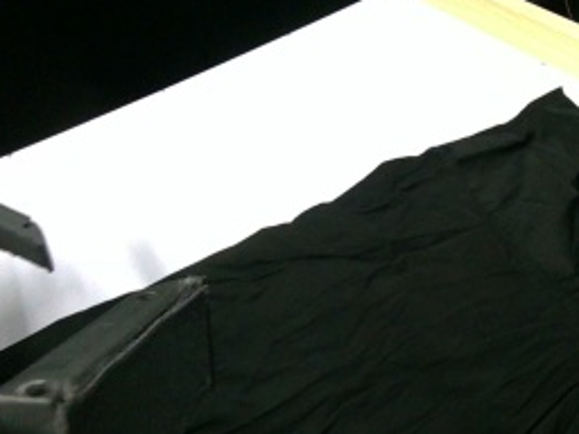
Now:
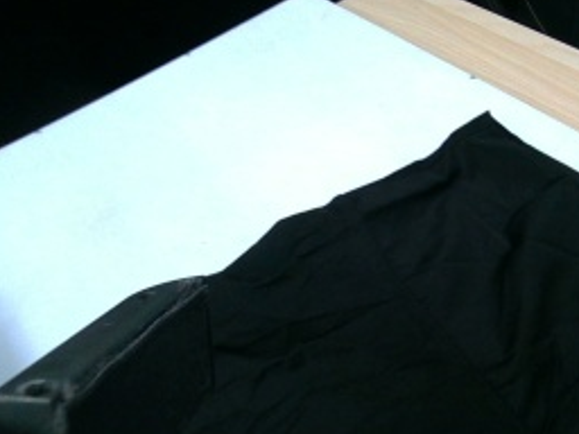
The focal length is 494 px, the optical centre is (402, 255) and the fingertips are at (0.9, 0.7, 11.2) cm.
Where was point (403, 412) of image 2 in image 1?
[491, 307]
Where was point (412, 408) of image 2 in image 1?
[499, 304]
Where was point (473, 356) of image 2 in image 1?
[549, 269]
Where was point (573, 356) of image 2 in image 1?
out of view
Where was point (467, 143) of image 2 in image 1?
[542, 112]
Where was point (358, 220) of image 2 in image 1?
[451, 165]
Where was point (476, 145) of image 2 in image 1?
[549, 114]
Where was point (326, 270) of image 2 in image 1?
[424, 201]
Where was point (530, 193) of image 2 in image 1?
out of view
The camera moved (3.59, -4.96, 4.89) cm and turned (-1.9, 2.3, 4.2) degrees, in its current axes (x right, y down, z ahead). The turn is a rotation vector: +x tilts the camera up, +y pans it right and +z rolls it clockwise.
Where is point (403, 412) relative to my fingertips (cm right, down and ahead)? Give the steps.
Same point in image 1: (491, 307)
Lens distortion: small
With the camera's turn undone = (491, 307) rotated by (1.9, -2.3, -4.2) degrees = (473, 284)
Shift in y = 284 - 412 = -128 px
Pixels from centre = 284 - 255 = 29 px
Depth = (focal length × move down - pixels from centre × move ahead) / shift = (494 × (-4.96) - 29 × 4.89) / (-128) = (-2450.24 - 141.81) / (-128) = -2592.05 / (-128) = 20.3 cm
Right of the camera = (x - centre x) × depth / focal length = (403 - 402) × 20.3 / 494 = 0.0 cm
Down from the camera = (y - centre y) × depth / focal length = (412 - 255) × 20.3 / 494 = 6.5 cm
Offset = (right, down, depth) - fingertips = (0.0, 6.5, 20.3) - (0.9, 0.7, 11.2) = (-0.9, 5.8, 9.1) cm
Would closing now pinch that exact spot? no
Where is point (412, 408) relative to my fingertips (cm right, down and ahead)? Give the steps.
Same point in image 1: (499, 304)
Lens distortion: small
With the camera's turn undone = (499, 304) rotated by (1.9, -2.3, -4.2) degrees = (481, 281)
Shift in y = 281 - 408 = -127 px
Pixels from centre = 281 - 255 = 26 px
Depth = (focal length × move down - pixels from centre × move ahead) / shift = (494 × (-4.96) - 26 × 4.89) / (-127) = (-2450.24 - 127.14) / (-127) = -2577.38 / (-127) = 20.3 cm
Right of the camera = (x - centre x) × depth / focal length = (412 - 402) × 20.3 / 494 = 0.4 cm
Down from the camera = (y - centre y) × depth / focal length = (408 - 255) × 20.3 / 494 = 6.3 cm
Offset = (right, down, depth) - fingertips = (0.4, 6.3, 20.3) - (0.9, 0.7, 11.2) = (-0.5, 5.6, 9.1) cm
Would closing now pinch that exact spot? no
